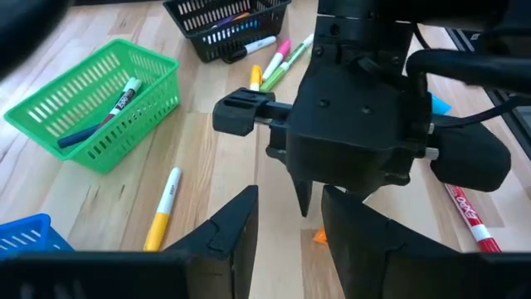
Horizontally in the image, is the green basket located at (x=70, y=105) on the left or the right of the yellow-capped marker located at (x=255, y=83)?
left
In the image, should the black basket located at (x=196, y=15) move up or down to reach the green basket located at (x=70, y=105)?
down
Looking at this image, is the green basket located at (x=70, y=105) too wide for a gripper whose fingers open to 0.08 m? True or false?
true
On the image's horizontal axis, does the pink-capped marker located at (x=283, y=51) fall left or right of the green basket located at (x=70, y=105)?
right
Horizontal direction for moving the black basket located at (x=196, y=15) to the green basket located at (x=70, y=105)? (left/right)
left
